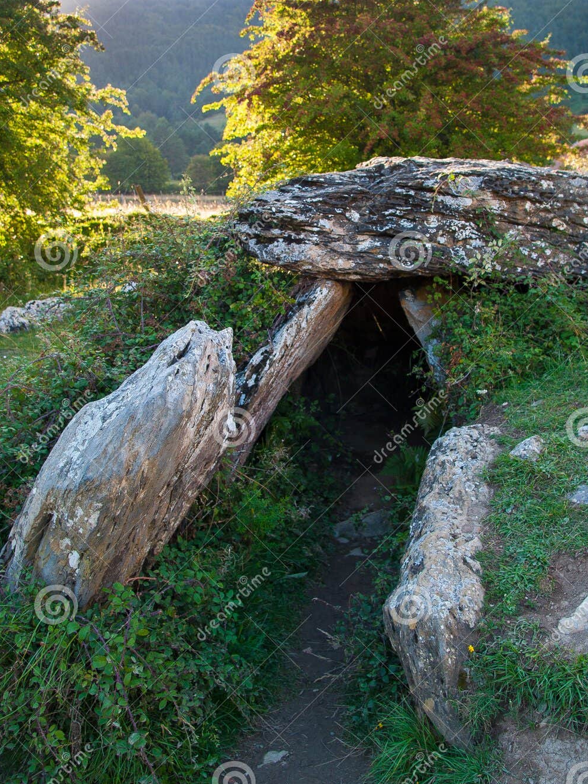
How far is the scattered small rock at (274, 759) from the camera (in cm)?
445.7
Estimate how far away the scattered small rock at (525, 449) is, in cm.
530.1
